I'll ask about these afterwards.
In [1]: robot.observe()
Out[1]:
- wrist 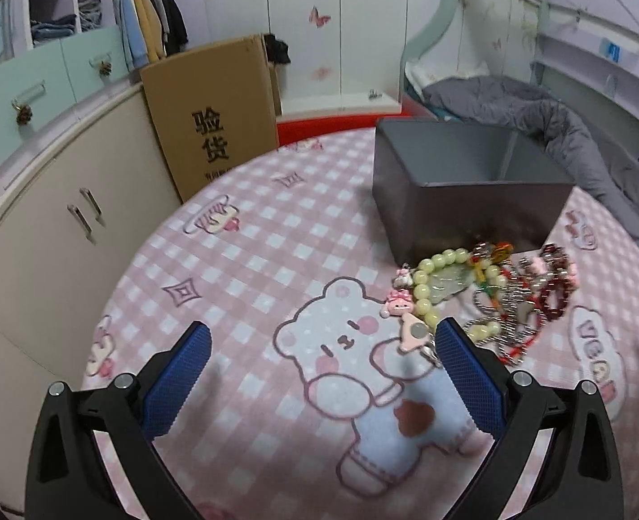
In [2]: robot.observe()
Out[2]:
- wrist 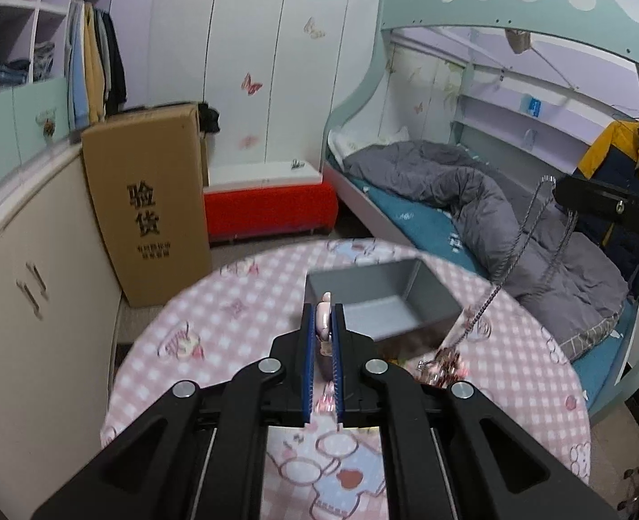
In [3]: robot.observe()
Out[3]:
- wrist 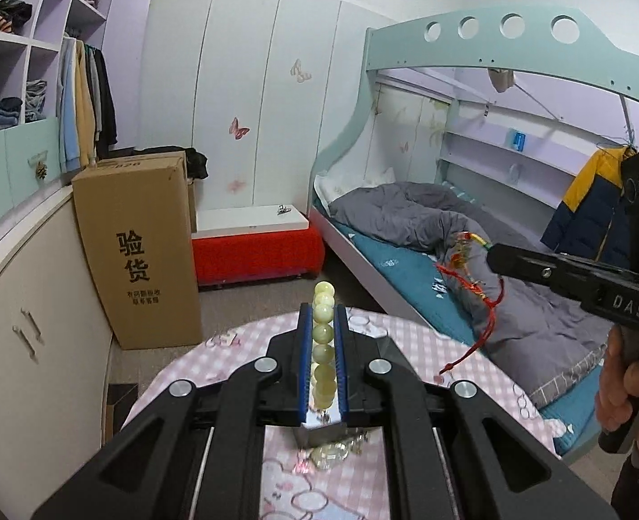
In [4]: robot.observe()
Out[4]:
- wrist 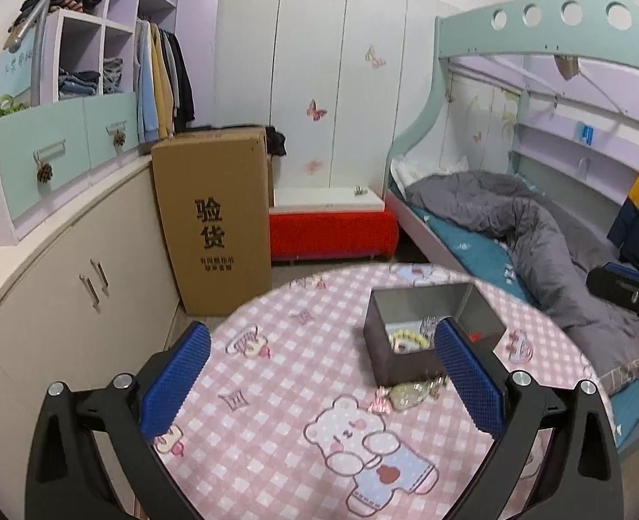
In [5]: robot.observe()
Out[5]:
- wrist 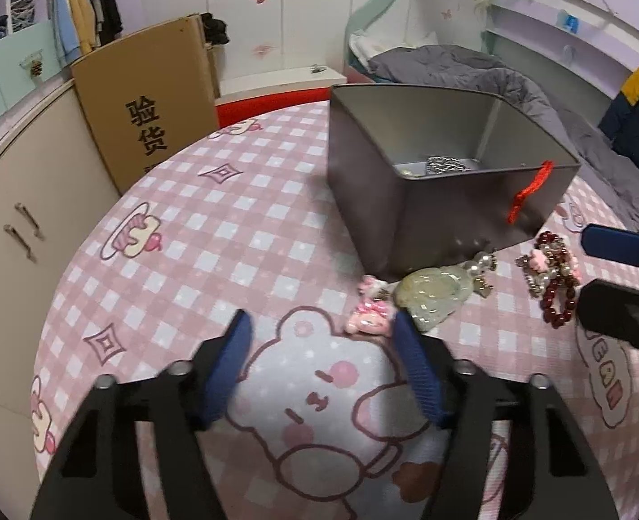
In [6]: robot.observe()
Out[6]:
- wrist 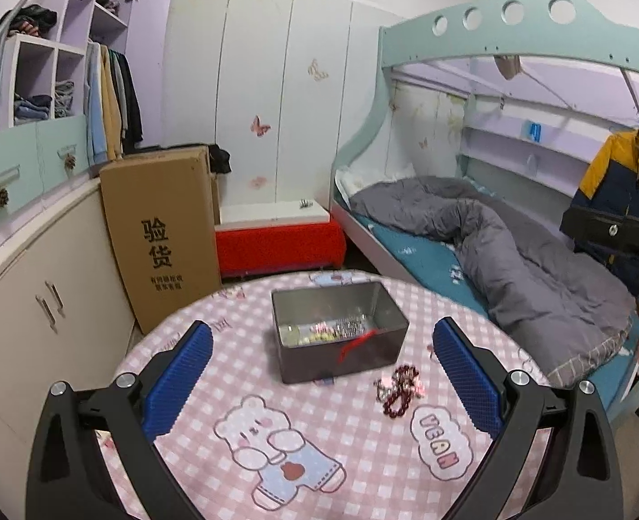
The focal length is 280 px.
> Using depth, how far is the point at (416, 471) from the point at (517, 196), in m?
2.051 meters
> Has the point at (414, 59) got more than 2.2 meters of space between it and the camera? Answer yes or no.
no
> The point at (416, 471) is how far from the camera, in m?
0.196 meters
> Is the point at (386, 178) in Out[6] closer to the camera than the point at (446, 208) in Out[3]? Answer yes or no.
no
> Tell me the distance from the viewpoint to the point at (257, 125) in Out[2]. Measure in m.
1.493 meters
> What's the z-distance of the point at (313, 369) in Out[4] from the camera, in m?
0.292 meters
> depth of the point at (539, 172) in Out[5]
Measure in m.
0.097 meters
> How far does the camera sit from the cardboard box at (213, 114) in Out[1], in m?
0.829 meters
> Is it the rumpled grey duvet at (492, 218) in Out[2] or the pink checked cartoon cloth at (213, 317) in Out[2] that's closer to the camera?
the pink checked cartoon cloth
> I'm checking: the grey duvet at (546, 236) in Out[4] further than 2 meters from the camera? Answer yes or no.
no
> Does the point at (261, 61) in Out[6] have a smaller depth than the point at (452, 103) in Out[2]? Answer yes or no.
yes
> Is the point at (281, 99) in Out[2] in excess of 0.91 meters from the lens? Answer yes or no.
yes
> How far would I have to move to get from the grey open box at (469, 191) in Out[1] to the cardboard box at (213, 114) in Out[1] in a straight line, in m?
0.953 meters
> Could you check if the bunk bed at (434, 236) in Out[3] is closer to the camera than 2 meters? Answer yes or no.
yes
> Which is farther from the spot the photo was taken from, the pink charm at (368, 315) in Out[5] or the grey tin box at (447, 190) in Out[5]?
the pink charm
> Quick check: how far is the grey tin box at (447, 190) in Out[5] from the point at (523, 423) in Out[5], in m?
0.086 meters
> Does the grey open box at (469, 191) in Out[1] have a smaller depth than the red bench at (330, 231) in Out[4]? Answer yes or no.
yes
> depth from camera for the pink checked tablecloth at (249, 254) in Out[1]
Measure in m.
0.199 meters
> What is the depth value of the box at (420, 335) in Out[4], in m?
0.330 meters
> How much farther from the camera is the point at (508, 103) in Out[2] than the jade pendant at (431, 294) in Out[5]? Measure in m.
1.268 meters
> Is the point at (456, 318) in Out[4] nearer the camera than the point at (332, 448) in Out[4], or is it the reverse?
the point at (332, 448) in Out[4]
